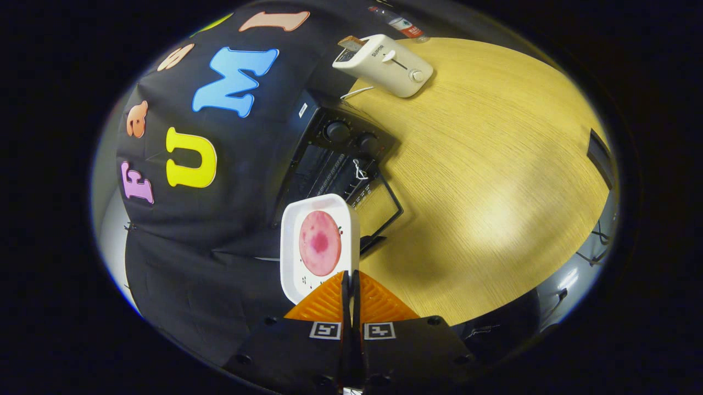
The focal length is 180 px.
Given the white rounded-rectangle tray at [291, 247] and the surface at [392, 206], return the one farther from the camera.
The surface at [392, 206].
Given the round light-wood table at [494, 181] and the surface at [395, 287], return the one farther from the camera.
The surface at [395, 287].
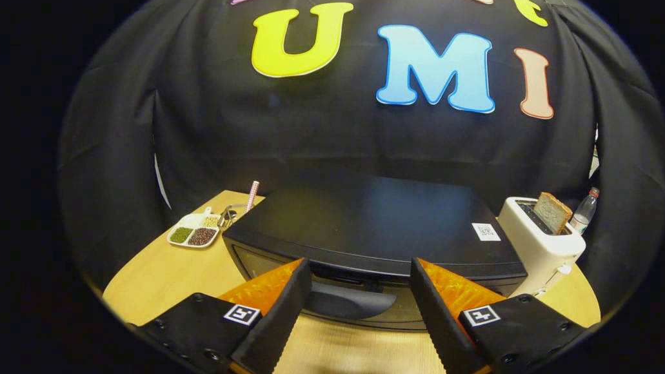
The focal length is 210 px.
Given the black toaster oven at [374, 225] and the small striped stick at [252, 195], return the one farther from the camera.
The small striped stick.
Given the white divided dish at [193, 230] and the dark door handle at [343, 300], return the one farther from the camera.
The white divided dish.
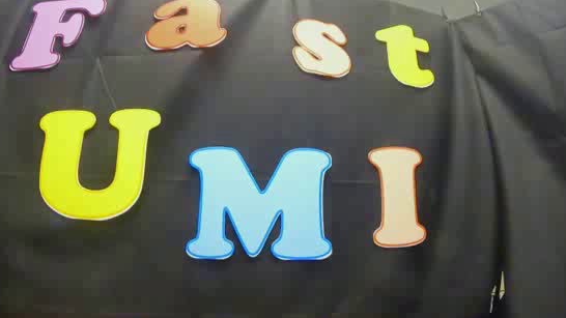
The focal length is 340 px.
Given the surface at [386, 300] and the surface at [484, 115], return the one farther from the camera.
The surface at [484, 115].
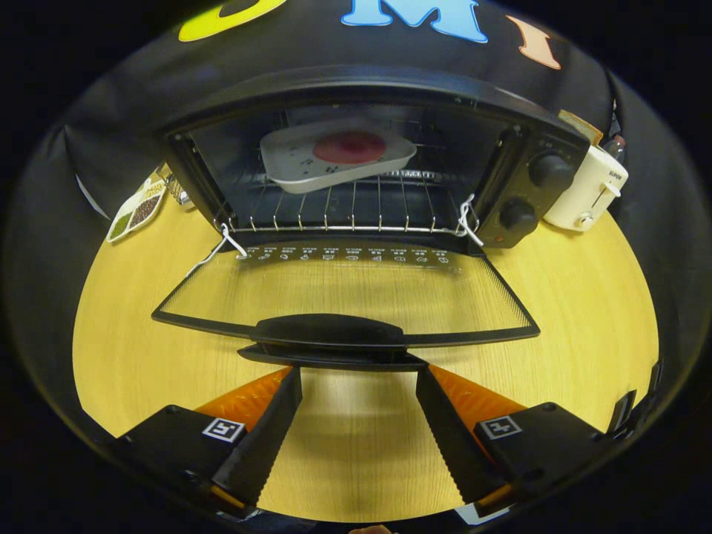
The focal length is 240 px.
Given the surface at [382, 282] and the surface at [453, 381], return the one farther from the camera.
The surface at [382, 282].
